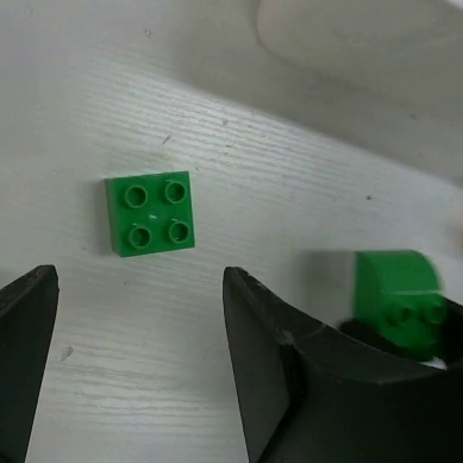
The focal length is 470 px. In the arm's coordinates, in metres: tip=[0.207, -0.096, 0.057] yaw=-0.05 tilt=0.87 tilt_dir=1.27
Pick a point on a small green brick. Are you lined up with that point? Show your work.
Small green brick: at (150, 206)
Where the gripper would land, going straight down: (122, 261)
Error right in the picture ≈ 0.010 m
Error up in the picture ≈ 0.023 m
Picture right, in the arm's axes = (cos(yaw), sin(yaw)) = (cos(-0.05), sin(-0.05)) = (0.999, -0.050)
Picture up, in the arm's axes = (-sin(yaw), cos(yaw)) = (0.050, 0.999)
Move = error right * picture right + error up * picture up = 0.010 * (0.999, -0.050) + 0.023 * (0.050, 0.999) = (0.011, 0.022) m
Target = tip + move = (0.207, -0.096) + (0.011, 0.022) = (0.218, -0.074) m
Distance to move = sqrt(0.011^2 + 0.022^2) = 0.025 m
Lined up (within 0.02 m)? 0.025 >= 0.02, so no
